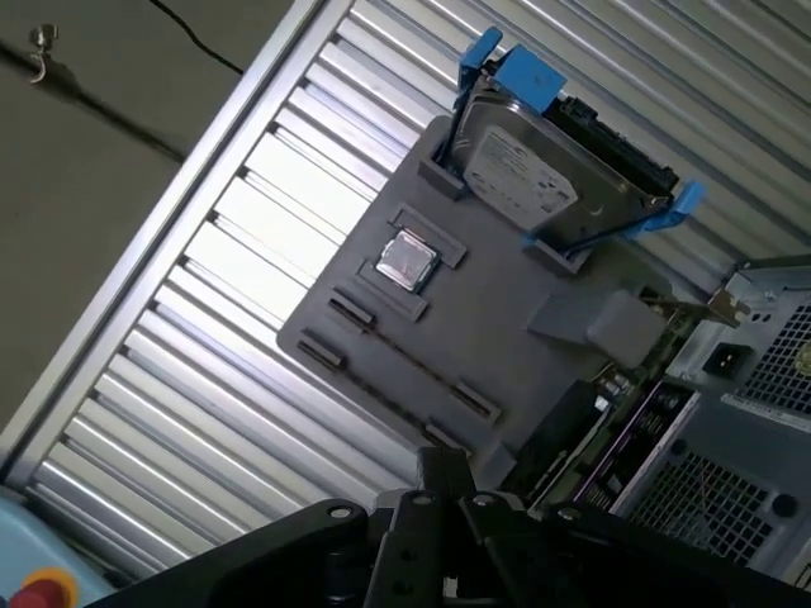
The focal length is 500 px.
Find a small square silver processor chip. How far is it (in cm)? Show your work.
Location: (407, 260)
Edges: (386, 246), (427, 274)
Size in pixels = √((427 − 386)² + (274 − 246)²) = 50 px
Actual size ≈ 3.5 cm
Distance from the camera = focal length × actual size / size in pixels = 500 × 3.5 / 50 = 35.0 cm
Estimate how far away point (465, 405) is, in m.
0.34
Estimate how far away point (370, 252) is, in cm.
35.6
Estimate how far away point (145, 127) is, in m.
1.13
